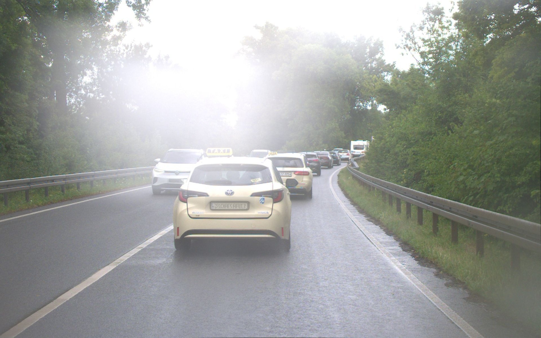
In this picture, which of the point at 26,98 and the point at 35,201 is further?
the point at 26,98

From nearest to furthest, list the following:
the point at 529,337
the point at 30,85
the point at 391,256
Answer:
the point at 529,337
the point at 391,256
the point at 30,85

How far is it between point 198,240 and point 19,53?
20.7 metres

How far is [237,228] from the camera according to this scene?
1341cm

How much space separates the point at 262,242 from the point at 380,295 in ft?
11.1

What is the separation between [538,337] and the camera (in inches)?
308

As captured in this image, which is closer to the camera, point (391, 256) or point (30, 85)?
point (391, 256)

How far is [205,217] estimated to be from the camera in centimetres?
1346

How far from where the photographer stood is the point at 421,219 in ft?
69.6

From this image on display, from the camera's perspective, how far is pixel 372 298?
10.1 m

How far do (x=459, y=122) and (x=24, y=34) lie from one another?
47.4 feet

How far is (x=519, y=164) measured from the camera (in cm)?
1638

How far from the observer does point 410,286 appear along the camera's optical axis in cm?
1112

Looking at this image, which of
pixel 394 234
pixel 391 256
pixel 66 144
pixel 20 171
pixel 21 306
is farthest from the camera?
pixel 66 144

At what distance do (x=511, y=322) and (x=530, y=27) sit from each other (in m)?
14.5

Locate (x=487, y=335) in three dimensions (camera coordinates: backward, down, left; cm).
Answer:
(-808, 142, -183)

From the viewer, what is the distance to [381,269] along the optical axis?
507 inches

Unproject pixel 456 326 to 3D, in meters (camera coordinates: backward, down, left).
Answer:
(-8.49, 1.41, -1.66)

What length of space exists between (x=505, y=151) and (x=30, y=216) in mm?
10995

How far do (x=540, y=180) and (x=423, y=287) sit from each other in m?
5.93

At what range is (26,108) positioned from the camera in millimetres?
33024

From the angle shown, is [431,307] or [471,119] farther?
[471,119]

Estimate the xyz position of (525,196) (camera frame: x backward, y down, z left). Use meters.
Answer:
(-16.46, 0.53, -4.38)
